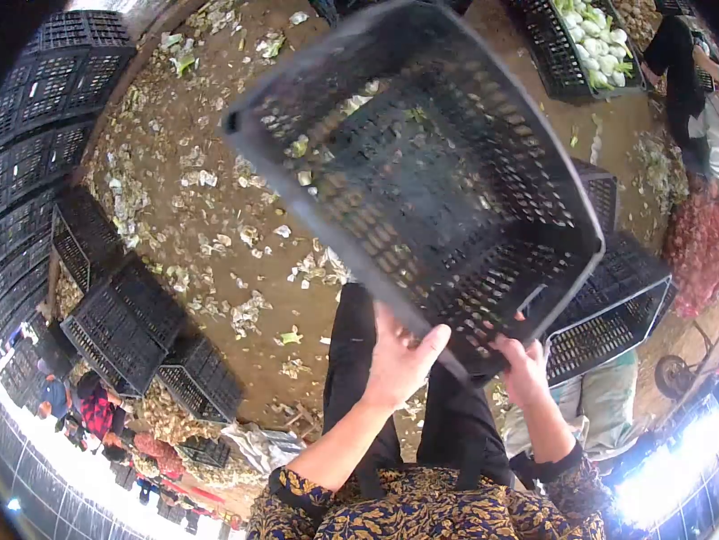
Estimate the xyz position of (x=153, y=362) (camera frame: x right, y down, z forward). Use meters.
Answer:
(-0.884, 0.370, 0.890)

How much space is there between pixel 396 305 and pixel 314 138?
0.321m

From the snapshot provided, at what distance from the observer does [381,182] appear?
1.461 feet

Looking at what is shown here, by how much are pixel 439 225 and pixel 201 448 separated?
8.461 ft

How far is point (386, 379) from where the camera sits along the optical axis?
10.93 inches

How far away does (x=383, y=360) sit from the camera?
0.956 feet

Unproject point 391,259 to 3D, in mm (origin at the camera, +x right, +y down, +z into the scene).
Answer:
(56, -18, 476)

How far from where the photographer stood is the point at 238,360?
1.203 meters

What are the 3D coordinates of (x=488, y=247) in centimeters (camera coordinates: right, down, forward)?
(24.1, -4.4, 48.1)

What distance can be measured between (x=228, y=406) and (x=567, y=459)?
1.458 metres

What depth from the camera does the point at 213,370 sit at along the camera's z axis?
115.4 cm

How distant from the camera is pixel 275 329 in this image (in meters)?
1.101

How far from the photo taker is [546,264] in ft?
1.220

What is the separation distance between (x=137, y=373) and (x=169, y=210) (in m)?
0.669

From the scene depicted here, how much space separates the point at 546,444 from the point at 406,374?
9.01 inches

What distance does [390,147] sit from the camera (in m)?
0.436

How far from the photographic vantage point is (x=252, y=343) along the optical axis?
1150 mm

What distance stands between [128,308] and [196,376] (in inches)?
17.66
